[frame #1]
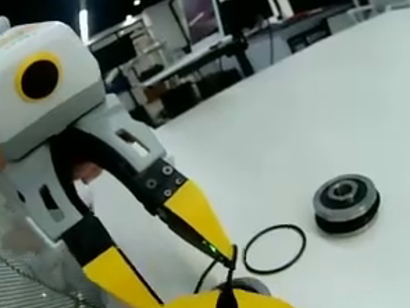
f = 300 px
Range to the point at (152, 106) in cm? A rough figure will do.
393
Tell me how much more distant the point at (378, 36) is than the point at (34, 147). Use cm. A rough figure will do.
41
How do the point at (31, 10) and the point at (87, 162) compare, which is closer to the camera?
point at (87, 162)
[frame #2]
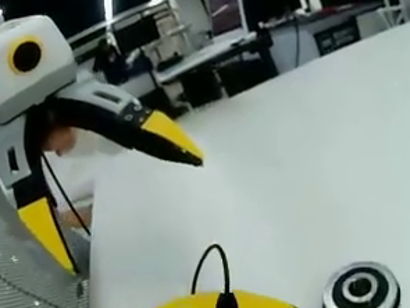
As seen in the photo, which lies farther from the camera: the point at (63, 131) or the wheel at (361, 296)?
point at (63, 131)
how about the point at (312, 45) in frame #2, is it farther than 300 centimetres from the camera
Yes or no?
No.
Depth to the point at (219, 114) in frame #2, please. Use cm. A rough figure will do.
57
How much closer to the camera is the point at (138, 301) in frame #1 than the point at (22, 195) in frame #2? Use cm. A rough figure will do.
3
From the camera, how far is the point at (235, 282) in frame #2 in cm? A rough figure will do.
19
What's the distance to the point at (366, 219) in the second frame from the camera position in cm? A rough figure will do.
19
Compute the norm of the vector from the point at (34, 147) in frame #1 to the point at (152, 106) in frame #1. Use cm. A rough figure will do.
388
